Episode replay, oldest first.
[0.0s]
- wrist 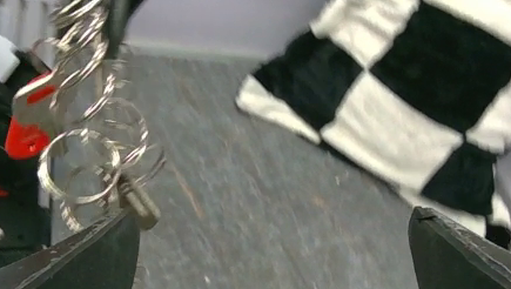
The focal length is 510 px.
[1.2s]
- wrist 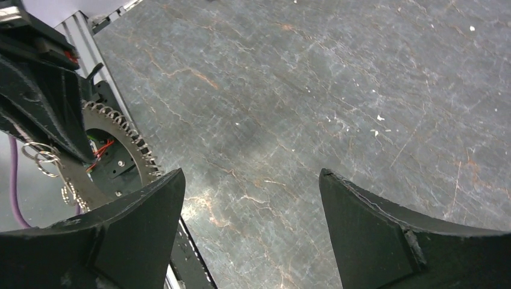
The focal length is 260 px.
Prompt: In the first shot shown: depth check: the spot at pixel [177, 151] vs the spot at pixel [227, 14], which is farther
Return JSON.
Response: {"estimate": "spot at pixel [227, 14]"}

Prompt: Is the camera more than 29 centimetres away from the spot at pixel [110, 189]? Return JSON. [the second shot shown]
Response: {"estimate": true}

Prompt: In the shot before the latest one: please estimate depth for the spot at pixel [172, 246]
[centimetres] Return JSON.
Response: {"estimate_cm": 57}

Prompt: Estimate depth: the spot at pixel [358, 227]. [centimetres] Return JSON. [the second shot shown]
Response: {"estimate_cm": 9}

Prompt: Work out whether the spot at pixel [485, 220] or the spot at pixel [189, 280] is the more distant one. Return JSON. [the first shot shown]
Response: {"estimate": "spot at pixel [485, 220]"}

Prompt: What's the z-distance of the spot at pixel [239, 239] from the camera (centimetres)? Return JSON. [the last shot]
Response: {"estimate_cm": 40}

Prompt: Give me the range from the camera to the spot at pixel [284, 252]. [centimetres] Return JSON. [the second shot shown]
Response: {"estimate_cm": 38}

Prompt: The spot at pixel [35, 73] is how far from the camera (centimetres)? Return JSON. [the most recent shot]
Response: {"estimate_cm": 18}

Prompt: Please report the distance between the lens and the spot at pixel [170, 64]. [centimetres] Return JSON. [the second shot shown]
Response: {"estimate_cm": 50}

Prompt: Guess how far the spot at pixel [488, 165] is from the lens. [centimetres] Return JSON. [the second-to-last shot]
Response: {"estimate_cm": 70}

